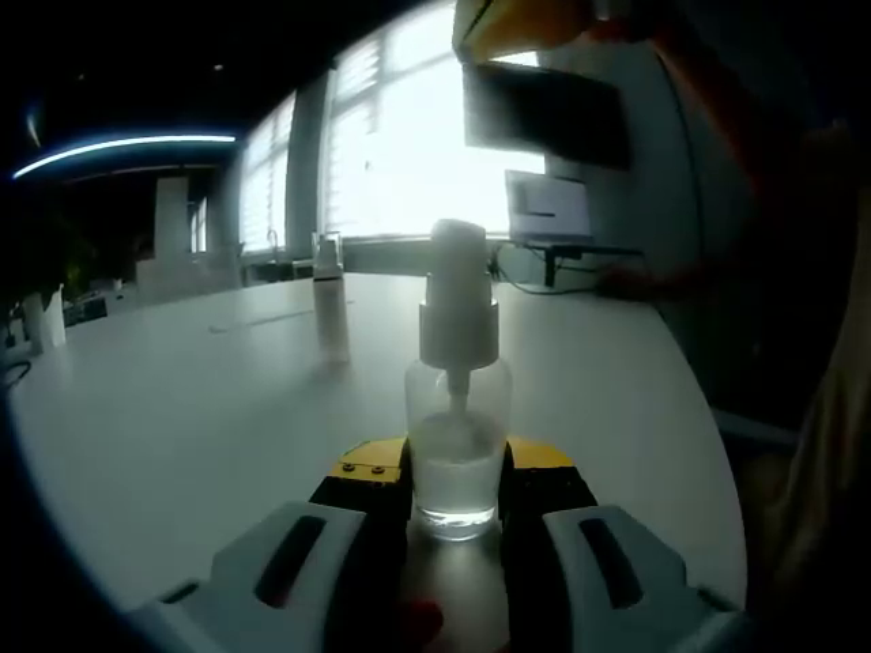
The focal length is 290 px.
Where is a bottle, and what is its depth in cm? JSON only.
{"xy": [457, 387], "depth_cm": 7.3}
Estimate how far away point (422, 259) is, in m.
1.61
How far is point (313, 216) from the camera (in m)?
2.12
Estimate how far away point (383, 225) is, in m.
1.71
